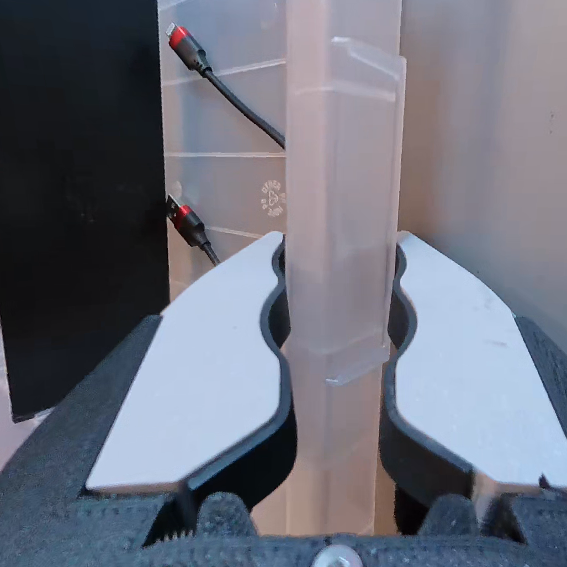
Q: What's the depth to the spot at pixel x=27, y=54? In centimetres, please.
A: 17.9 centimetres or so.
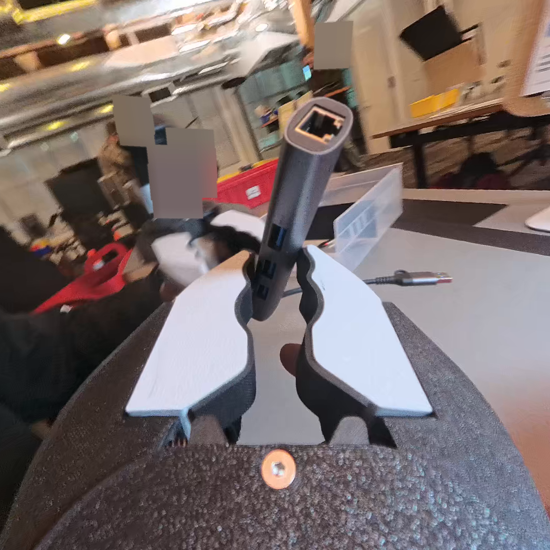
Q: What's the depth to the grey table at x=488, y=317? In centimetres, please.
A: 28.2 centimetres or so.
